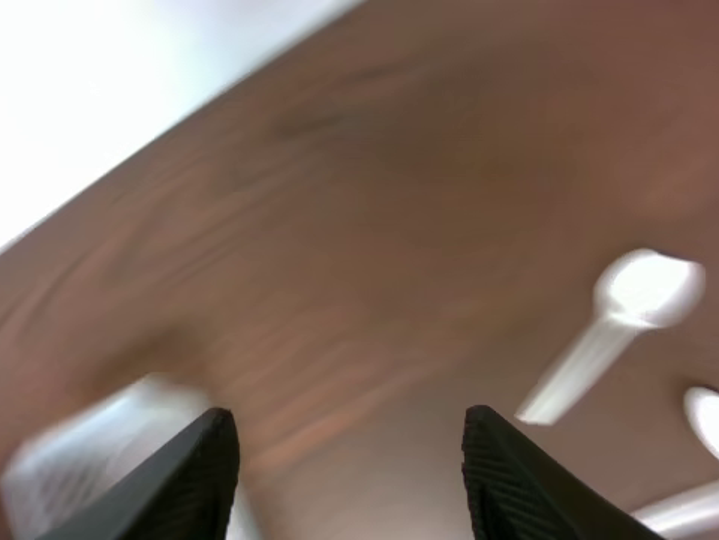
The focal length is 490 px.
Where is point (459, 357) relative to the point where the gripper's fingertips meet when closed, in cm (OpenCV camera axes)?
(8.5, 3.8, 30.9)

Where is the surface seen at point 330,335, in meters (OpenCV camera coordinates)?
(-0.026, 0.057, 0.425)

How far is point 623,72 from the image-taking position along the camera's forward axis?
0.429 meters

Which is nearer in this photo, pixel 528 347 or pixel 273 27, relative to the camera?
pixel 528 347

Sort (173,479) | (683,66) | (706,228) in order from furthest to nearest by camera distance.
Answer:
1. (683,66)
2. (706,228)
3. (173,479)

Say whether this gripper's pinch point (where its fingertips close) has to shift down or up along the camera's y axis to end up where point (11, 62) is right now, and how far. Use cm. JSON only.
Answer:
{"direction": "up", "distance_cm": 18.5}

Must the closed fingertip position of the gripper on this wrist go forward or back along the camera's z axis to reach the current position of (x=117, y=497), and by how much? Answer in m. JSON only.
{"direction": "back", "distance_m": 0.035}

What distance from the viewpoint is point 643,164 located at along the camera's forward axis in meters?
0.411

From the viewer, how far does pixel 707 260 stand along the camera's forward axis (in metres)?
0.388

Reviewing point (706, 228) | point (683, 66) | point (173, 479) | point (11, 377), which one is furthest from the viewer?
point (11, 377)

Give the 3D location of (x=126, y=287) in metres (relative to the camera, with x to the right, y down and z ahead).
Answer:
(-0.228, 0.017, 0.466)

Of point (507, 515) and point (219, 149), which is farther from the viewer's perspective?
point (219, 149)

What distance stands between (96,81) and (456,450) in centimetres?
42.2

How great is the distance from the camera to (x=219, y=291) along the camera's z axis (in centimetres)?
45.0

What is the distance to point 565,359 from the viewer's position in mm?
390

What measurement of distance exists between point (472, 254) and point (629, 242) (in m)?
0.125

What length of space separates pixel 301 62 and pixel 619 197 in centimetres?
32.0

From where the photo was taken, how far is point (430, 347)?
0.409m

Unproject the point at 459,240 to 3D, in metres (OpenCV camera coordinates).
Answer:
(0.086, -0.025, 0.423)

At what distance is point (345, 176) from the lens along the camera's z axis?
452mm

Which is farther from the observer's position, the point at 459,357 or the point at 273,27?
the point at 273,27

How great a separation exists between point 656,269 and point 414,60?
0.281 meters

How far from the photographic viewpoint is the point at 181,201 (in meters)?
0.475

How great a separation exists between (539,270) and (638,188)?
4.19 inches

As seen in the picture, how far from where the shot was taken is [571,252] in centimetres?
40.6

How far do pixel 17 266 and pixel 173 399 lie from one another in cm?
23.2

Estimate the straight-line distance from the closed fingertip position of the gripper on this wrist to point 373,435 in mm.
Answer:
324
